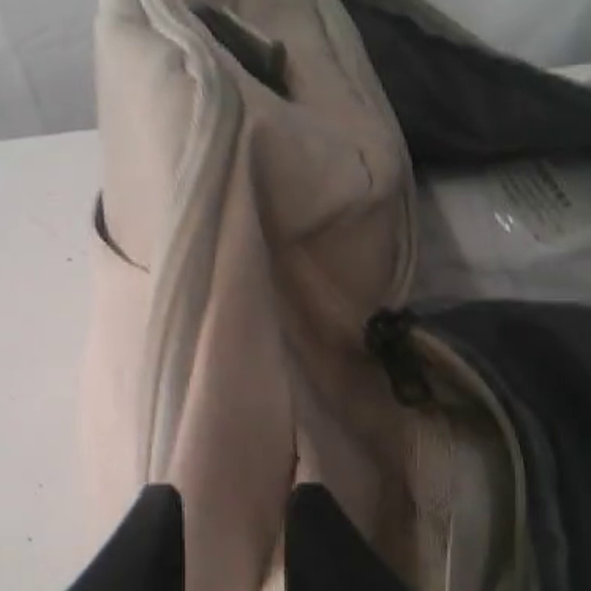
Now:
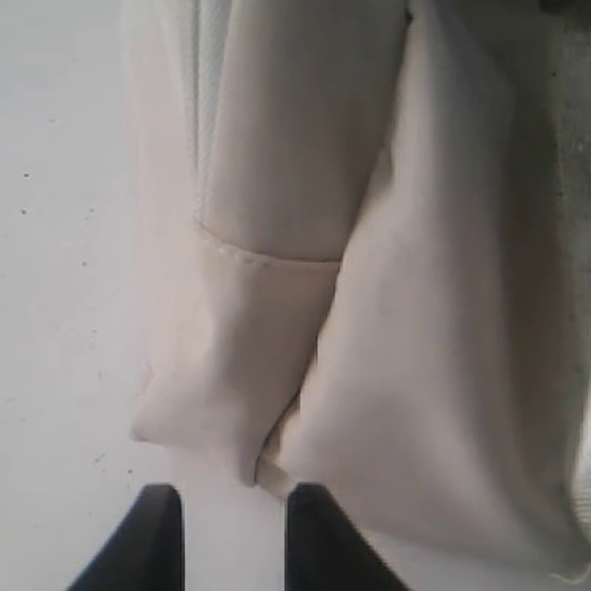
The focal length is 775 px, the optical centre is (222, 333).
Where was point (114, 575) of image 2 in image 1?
on the gripper
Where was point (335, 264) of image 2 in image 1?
out of view
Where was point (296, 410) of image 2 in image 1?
out of view
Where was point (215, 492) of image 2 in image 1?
out of view
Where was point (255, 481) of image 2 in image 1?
out of view
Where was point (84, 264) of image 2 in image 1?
[31, 538]
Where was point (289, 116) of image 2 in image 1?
[214, 513]
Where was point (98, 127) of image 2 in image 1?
[50, 400]
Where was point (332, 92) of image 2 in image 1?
[245, 498]
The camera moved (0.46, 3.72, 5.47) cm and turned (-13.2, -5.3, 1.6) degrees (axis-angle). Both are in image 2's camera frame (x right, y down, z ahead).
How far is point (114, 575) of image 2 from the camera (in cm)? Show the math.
In image 1: it moves with the camera, so can't triangulate
Depth: about 9.0 cm
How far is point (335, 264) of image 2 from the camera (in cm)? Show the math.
In image 1: out of view, so can't triangulate
Depth: about 15.4 cm
